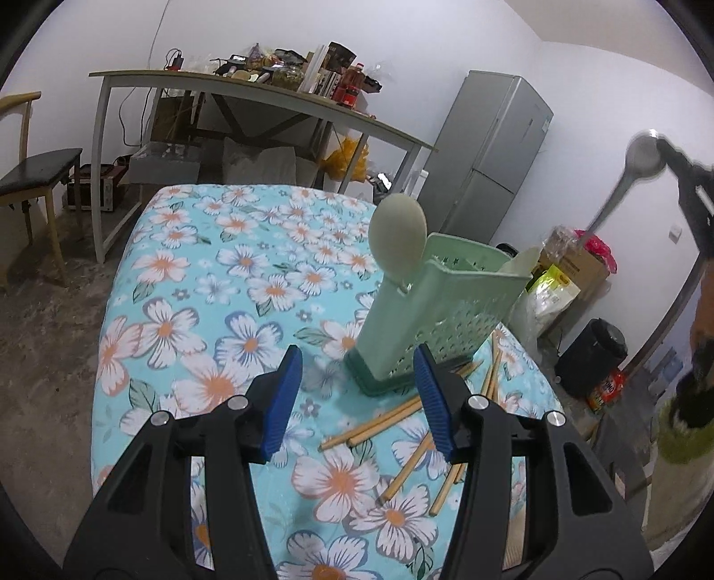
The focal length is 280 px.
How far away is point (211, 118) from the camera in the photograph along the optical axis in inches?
53.01

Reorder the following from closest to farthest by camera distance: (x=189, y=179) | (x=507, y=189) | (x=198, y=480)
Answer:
(x=198, y=480), (x=189, y=179), (x=507, y=189)

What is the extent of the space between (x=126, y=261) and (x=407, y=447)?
355 mm

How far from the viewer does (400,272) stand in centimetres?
20.1

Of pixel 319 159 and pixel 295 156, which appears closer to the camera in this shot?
pixel 295 156

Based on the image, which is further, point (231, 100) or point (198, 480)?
point (231, 100)

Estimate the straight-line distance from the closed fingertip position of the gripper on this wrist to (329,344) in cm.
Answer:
14.8

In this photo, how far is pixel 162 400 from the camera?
14.7cm

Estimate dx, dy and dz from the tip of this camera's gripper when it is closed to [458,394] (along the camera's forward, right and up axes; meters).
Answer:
(-0.049, 0.033, -0.002)

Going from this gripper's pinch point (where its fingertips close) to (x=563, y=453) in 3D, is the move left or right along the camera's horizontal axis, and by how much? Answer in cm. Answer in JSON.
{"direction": "right", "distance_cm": 5.4}

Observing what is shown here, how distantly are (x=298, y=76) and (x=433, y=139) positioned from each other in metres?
1.69

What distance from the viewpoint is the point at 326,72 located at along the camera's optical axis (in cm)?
93.1

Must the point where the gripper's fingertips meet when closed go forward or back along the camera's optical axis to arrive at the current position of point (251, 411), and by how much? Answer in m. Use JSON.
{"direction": "back", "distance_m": 0.060}

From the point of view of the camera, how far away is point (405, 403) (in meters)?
0.24

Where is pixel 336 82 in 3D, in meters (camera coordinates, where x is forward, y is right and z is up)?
(0.978, -0.097, 0.893)

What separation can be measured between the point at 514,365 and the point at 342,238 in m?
0.36

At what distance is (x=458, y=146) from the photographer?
1922 mm

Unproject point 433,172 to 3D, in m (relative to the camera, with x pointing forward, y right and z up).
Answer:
(2.175, 0.644, 0.957)

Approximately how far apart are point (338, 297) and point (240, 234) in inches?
6.72

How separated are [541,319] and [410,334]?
160.1cm

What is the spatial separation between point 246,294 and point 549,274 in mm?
1795

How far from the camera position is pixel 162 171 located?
741 millimetres

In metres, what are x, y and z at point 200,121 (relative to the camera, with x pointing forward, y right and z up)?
(1.356, -1.044, 1.072)

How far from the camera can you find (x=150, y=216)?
0.31 m

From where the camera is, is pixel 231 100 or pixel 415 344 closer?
pixel 415 344

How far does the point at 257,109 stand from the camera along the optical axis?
4.508 ft

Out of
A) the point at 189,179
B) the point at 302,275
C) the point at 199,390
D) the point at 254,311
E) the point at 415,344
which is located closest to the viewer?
the point at 199,390
